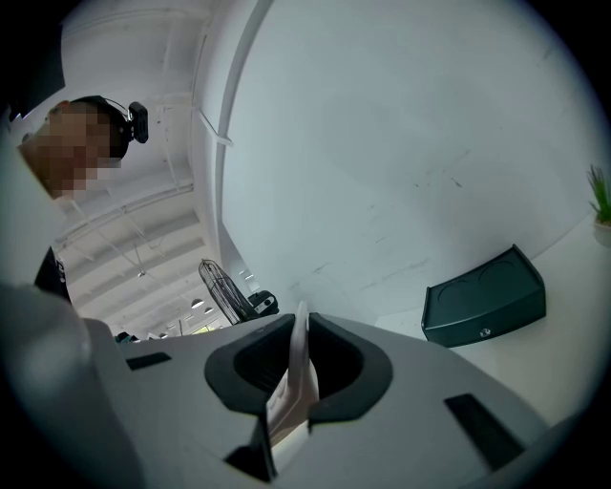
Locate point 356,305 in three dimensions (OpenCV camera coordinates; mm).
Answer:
(229, 264, 564)

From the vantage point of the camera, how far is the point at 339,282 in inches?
23.26

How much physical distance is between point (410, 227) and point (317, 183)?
327mm

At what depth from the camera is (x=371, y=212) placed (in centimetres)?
38.9

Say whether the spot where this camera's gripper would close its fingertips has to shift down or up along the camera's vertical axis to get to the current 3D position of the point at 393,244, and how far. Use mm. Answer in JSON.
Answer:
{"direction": "up", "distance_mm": 50}

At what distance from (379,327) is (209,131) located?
65.29 inches

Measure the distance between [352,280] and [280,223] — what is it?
45.2 cm

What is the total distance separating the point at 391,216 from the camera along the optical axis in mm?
351

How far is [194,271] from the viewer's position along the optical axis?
4.78 m

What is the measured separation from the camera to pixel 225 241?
215.9 cm

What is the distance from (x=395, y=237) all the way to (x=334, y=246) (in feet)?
0.75

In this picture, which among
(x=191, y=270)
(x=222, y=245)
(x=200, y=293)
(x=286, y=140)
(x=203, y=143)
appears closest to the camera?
(x=286, y=140)

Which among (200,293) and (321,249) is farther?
(200,293)

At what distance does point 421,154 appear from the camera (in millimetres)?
241

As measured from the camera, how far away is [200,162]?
145.8 centimetres

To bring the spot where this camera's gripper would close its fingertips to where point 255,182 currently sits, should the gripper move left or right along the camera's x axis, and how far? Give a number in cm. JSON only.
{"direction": "left", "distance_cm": 26.8}

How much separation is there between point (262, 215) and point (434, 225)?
830 mm

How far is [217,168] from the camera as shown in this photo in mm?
1055

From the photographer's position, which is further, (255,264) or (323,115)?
(255,264)

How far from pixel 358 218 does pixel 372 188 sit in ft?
0.33

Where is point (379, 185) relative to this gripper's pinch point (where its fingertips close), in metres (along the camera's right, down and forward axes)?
(0.212, -0.206, 0.238)

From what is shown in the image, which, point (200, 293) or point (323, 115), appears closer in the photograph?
point (323, 115)

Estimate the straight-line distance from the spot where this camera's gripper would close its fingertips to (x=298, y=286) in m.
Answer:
0.79

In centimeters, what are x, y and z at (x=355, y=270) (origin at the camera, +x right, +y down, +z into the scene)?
(19.5, 10.2, 50.8)

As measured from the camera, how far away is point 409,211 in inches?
12.34

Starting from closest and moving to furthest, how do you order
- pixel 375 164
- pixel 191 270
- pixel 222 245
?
pixel 375 164 < pixel 222 245 < pixel 191 270

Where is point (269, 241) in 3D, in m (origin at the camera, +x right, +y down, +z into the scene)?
(-0.211, -0.012, 0.912)
